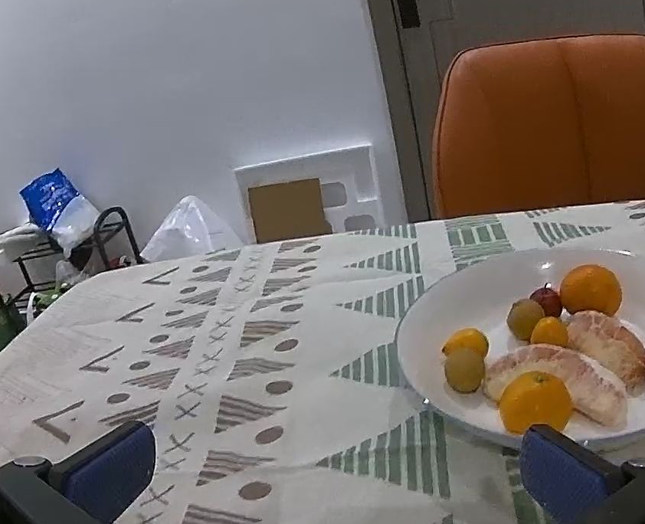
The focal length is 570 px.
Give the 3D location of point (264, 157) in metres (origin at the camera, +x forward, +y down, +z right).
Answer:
(1.865, -0.346, -0.191)

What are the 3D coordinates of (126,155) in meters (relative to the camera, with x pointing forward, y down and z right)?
(1.946, -0.384, -0.703)

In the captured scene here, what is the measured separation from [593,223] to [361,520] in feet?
1.272

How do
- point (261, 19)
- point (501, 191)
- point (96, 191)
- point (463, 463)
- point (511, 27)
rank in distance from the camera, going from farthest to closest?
point (96, 191) → point (261, 19) → point (511, 27) → point (501, 191) → point (463, 463)

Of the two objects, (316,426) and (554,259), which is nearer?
(316,426)

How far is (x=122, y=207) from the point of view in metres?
2.035

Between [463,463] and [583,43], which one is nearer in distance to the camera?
[463,463]

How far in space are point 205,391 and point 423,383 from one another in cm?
16.0

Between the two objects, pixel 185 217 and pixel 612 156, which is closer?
pixel 612 156

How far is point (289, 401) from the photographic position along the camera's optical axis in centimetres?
37.2

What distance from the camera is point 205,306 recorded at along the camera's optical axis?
53.1 cm

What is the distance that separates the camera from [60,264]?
77.73 inches

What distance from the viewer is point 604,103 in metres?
0.756

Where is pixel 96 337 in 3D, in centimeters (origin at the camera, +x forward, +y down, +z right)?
(52.8, 7.2, -22.1)

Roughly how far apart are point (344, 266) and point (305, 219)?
4.385ft

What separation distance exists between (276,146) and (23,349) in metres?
1.397

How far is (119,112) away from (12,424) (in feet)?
5.514

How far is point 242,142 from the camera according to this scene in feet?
6.090

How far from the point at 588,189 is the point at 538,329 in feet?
1.763

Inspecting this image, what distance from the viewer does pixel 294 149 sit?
6.034 ft

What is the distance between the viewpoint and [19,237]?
1.954 meters

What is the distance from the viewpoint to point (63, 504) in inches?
2.84

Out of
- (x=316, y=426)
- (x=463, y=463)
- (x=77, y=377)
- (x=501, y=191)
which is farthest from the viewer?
(x=501, y=191)
